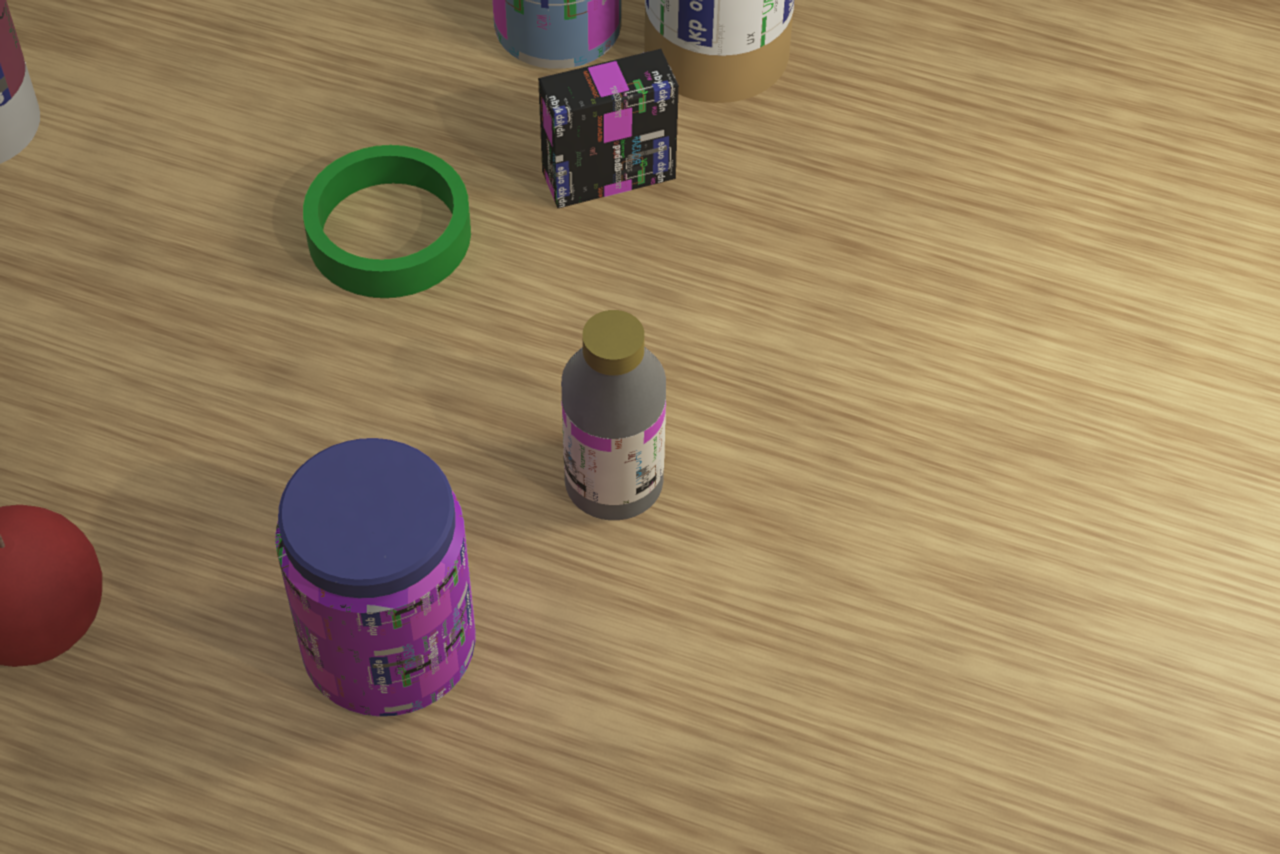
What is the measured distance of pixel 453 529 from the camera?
1017mm

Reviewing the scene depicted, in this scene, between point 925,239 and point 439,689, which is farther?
point 925,239

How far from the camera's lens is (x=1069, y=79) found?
1.341 metres

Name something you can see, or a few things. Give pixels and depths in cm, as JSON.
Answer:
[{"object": "bottle", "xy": [613, 419], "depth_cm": 108.6}, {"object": "box", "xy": [608, 127], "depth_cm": 123.7}]

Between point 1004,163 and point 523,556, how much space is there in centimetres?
38.4

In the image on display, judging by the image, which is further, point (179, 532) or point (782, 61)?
point (782, 61)

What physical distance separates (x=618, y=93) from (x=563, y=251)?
0.097 meters

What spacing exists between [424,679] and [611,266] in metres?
0.296

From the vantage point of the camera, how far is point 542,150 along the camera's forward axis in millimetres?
1276

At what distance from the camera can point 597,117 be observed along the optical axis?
1.227 m

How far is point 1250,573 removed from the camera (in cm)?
114.3

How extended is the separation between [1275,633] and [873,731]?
0.213 m

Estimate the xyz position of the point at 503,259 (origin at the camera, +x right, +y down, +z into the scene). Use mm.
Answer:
(-77, -94, 1258)

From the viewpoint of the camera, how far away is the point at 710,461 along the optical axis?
3.871 feet

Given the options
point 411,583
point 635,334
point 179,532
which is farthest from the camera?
point 179,532

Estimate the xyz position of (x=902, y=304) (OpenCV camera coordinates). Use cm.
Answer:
(14.6, -6.8, 124.1)

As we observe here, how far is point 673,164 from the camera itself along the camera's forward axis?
1.281 meters

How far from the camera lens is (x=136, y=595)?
113.0 centimetres
